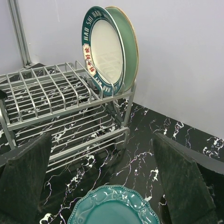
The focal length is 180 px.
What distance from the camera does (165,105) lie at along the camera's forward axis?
27.25 inches

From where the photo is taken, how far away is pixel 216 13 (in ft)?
1.528

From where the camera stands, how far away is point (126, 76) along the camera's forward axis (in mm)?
381

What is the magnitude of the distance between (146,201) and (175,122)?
343 mm

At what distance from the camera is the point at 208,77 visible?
562mm

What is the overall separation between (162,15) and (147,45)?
98 millimetres

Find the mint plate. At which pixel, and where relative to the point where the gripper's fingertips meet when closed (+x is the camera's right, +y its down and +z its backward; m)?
[127,42], offset (0.038, -0.157, -0.209)

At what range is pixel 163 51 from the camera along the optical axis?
1.904ft

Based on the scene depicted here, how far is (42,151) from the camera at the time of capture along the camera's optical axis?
0.415 feet

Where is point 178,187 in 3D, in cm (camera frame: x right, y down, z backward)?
(3.6, 4.2, -10.1)

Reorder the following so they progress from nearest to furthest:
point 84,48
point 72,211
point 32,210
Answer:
point 32,210
point 72,211
point 84,48

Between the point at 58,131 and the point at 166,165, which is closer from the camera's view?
the point at 166,165

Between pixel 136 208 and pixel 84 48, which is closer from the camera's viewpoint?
pixel 136 208

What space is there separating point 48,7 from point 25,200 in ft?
2.514

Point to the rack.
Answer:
(50, 91)

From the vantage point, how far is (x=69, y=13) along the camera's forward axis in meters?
0.661

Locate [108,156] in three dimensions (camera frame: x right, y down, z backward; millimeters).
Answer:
(-12, 133, -549)

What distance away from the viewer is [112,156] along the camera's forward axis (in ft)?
1.808

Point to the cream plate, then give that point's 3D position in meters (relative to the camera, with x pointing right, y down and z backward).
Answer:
(104,46), at (-0.018, -0.152, -0.427)

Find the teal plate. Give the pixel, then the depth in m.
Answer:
[113,208], 0.433 m

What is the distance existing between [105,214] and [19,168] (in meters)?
0.392
